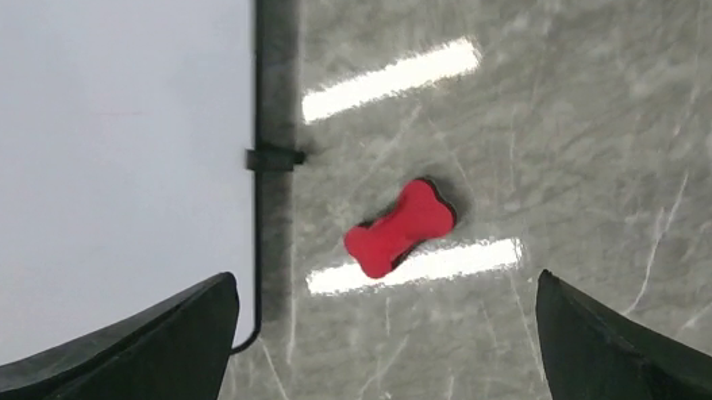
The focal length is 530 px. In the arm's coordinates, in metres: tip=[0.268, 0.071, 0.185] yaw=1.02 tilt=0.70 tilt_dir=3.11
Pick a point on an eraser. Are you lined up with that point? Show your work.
Eraser: pixel (403, 229)
Where the gripper would land if lowered straight down: (518, 171)
Error right in the image ≈ -0.062 m
Error up in the image ≈ -0.036 m
Image right, in the arm's axes = (cos(yaw), sin(yaw)) = (cos(1.02), sin(1.02)) = (0.523, 0.852)
Image up, in the arm's axes = (-sin(yaw), cos(yaw)) = (-0.852, 0.523)
Move = error right · image right + error up · image up = -0.062 · (0.523, 0.852) + (-0.036) · (-0.852, 0.523) = (-0.002, -0.072) m
Target = tip + move = (0.268, 0.071) + (-0.002, -0.072) = (0.266, -0.001) m
Length of the move = √((-0.002)² + (-0.072)²) = 0.072 m
Lined up (within 0.02 m)? 0.072 ≥ 0.02, so no
